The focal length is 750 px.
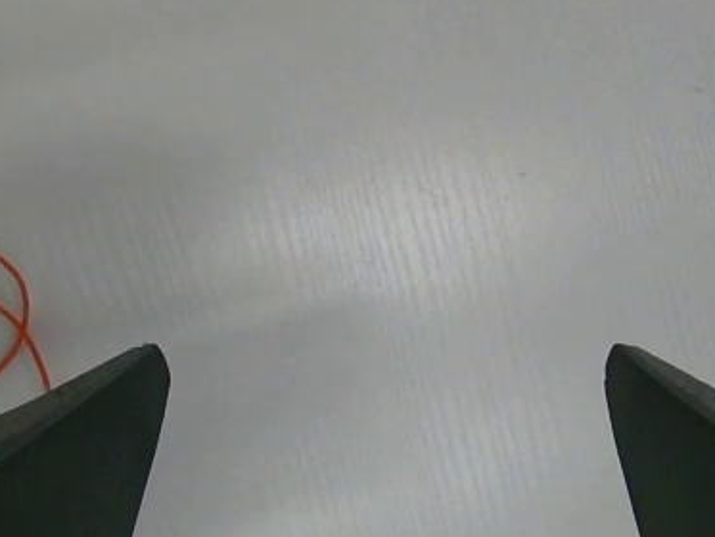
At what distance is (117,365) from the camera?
0.13 metres

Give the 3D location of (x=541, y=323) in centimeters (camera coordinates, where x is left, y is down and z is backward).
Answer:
(-7.0, 2.1, -28.4)

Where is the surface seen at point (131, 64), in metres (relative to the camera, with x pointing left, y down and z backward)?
(0.074, -0.067, -0.250)

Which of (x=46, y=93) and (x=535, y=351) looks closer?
(x=46, y=93)

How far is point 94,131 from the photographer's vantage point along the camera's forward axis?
0.814ft

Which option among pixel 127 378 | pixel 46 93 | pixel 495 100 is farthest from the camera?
pixel 495 100

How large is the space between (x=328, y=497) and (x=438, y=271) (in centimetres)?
9.0

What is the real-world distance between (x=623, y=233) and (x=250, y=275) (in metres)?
0.14

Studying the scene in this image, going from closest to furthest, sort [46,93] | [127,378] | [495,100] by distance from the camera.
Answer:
[127,378], [46,93], [495,100]

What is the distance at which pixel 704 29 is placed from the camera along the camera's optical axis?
29.5 cm

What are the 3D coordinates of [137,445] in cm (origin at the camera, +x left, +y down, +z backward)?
(3.9, 3.2, -13.5)

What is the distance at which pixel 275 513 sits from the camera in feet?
0.87

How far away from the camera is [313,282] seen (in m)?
0.27

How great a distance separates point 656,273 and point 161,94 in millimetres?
197

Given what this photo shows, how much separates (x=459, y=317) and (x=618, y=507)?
0.10 metres

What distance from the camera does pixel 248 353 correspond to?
261 millimetres

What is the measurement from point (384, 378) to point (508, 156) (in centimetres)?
9.4

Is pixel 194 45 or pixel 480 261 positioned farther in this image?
pixel 480 261

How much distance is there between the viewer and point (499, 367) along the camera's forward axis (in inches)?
11.04

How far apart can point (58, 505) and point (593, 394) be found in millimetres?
228

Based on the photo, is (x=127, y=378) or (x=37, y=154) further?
(x=37, y=154)

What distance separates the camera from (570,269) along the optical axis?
0.936 ft

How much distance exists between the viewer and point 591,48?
0.28 meters
